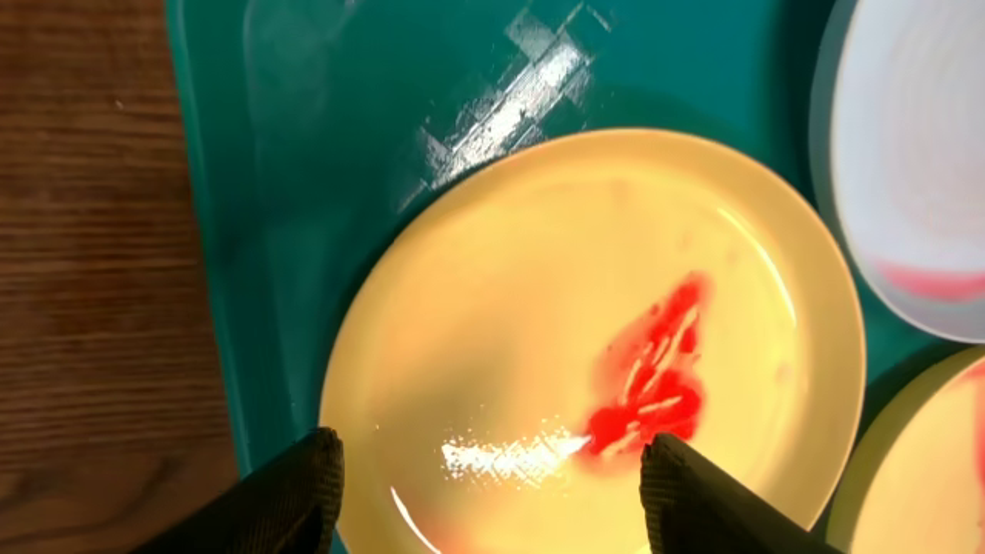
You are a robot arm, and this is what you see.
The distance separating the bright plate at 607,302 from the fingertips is 9.0 cm.
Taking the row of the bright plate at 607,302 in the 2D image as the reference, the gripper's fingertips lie below it.
